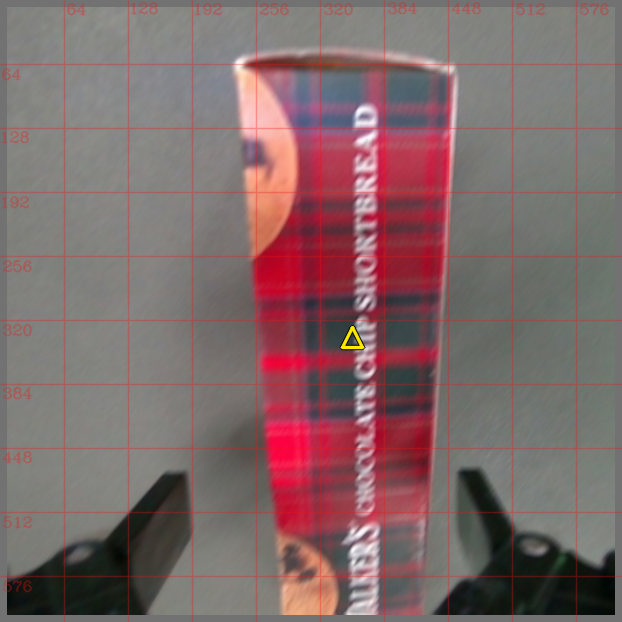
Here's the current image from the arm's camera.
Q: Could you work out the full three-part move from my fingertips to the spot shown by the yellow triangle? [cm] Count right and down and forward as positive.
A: [1.1, -5.7, -4.8]
